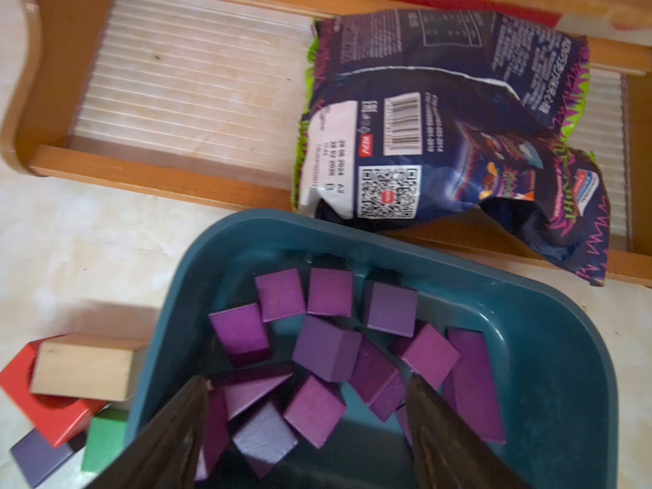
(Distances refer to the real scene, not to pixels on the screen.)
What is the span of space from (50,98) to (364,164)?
9.55 inches

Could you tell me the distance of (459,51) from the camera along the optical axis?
179 millimetres

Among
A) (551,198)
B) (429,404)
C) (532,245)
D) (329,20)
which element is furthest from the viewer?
(329,20)

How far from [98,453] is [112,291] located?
98 mm

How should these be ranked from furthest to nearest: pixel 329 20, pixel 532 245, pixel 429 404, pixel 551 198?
1. pixel 329 20
2. pixel 532 245
3. pixel 551 198
4. pixel 429 404

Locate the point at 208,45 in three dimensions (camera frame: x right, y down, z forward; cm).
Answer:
(-10.6, -16.6, 23.1)

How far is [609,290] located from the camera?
9.64 inches

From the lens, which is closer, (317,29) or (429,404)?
(429,404)

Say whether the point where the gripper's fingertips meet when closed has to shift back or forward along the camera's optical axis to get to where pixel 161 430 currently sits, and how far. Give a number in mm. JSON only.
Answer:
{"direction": "back", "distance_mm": 26}

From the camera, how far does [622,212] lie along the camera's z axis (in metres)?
0.251

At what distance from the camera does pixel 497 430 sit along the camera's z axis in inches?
7.58

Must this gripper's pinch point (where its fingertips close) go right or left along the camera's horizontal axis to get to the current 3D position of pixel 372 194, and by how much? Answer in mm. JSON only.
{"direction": "right", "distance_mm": 33}

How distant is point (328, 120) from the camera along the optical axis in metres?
0.162

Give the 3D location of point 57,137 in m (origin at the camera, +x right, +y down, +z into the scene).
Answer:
(-0.212, -0.078, 0.195)

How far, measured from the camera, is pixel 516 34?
0.195 meters

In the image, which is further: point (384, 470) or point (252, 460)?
point (384, 470)

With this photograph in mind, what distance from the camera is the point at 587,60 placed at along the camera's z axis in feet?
0.693

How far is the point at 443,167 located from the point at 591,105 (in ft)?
0.745

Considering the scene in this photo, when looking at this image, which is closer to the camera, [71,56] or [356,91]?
[356,91]

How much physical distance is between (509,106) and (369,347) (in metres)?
0.166

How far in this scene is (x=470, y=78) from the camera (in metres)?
0.172

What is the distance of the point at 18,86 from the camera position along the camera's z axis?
17.0 centimetres

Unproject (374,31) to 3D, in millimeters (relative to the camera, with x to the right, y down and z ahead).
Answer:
(33, -139, 190)

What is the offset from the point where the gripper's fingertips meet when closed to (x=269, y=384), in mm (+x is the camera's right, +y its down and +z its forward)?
(-28, 35, 77)

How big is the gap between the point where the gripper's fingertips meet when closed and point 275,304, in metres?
0.088

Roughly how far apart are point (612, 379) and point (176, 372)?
0.786ft

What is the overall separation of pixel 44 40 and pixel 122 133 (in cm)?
7.1
